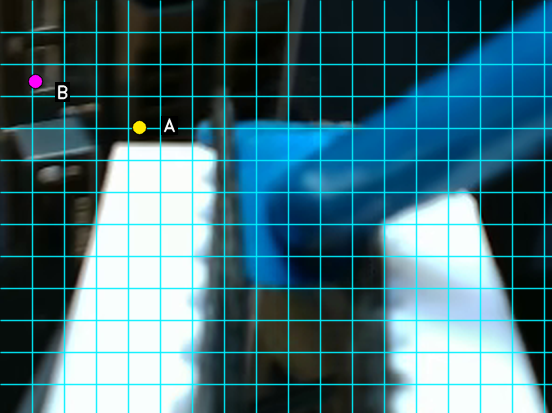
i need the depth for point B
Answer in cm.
Point B sits about 31.7 cm away.
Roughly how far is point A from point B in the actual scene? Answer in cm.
I get 3.7 cm.
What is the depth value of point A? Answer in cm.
It's 34.2 cm away.
